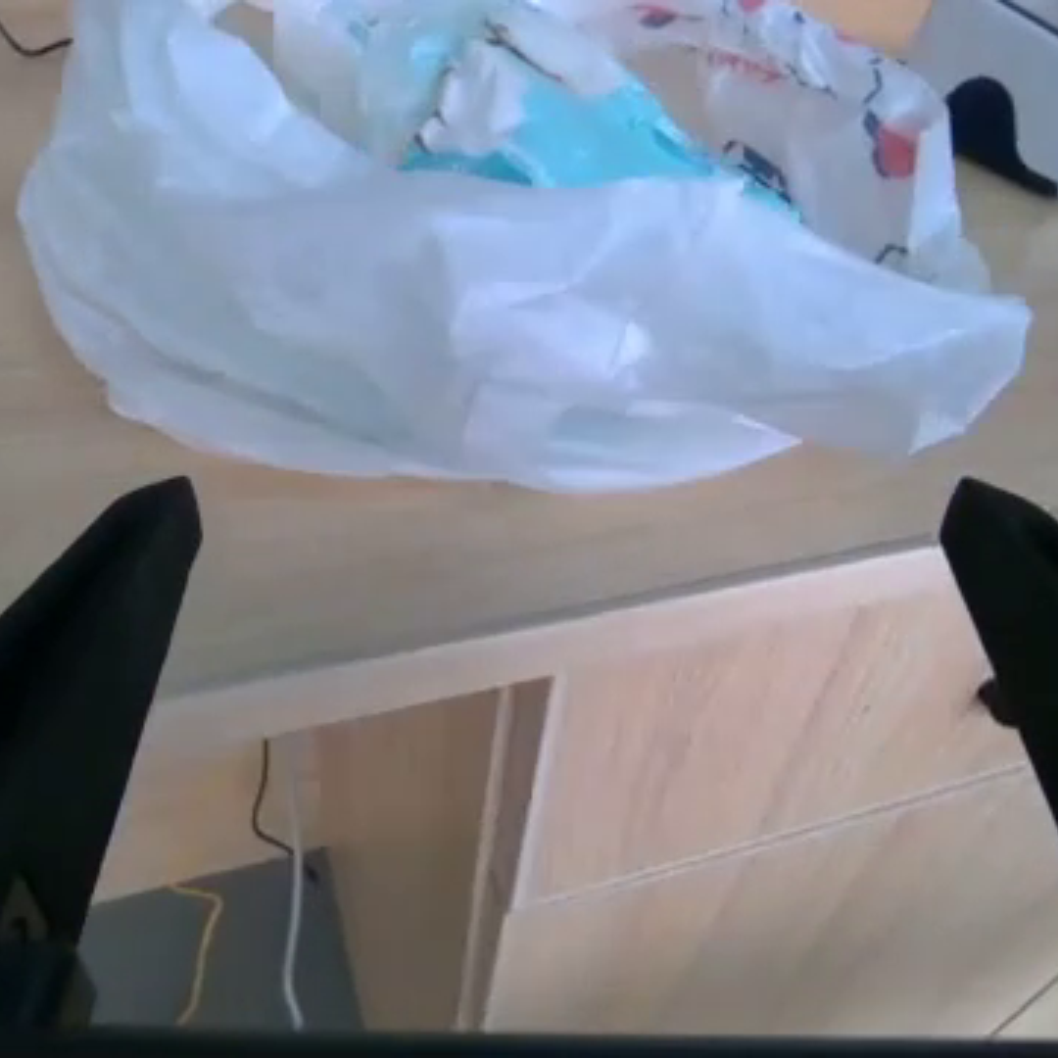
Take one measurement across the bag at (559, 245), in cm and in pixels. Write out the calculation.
Real span ≈ 28.0 cm
Opposite edges: (27, 245), (968, 245)
Span in the image = 968 - 27 = 941 px
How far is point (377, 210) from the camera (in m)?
0.18
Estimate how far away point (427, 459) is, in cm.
24.4
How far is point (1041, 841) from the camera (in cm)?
47.6
